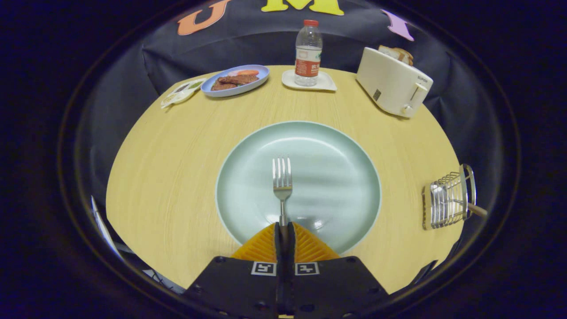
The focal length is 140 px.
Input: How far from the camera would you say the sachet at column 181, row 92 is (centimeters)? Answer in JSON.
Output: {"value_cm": 30.4}
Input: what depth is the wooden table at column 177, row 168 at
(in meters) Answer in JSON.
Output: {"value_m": 0.187}
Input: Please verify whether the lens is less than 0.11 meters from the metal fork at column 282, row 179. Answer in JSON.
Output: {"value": false}
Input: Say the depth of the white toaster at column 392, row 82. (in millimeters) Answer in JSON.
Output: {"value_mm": 191}
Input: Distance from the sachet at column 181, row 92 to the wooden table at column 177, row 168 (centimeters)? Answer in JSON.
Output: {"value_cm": 33.2}
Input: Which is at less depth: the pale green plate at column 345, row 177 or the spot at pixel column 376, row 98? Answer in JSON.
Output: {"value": "pale green plate at column 345, row 177"}
